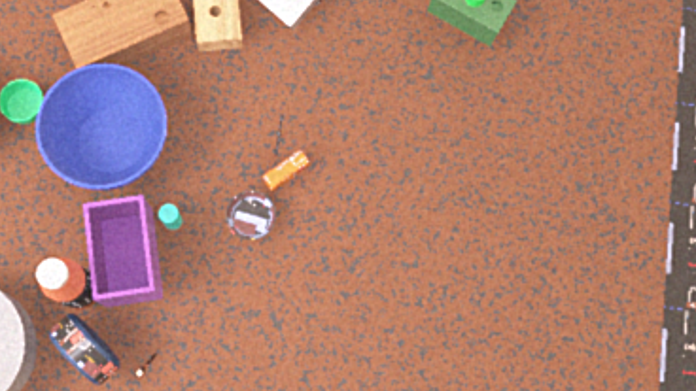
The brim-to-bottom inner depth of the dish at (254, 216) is 1.3 centimeters.
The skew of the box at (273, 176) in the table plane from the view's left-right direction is 38 deg.
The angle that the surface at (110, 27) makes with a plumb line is 90 deg.
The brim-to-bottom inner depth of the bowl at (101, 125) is 6.7 centimeters.
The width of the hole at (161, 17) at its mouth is 1.9 centimeters.
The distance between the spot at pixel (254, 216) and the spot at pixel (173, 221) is 10.2 centimeters.
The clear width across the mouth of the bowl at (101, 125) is 14.4 centimeters.
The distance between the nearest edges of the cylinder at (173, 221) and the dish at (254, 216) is 5.4 centimeters.
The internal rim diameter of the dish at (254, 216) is 5.8 centimeters.
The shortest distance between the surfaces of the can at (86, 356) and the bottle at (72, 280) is 0.9 centimeters.
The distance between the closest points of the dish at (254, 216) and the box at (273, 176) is 1.0 centimeters.
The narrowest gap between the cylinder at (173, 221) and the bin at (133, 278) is 1.2 centimeters.
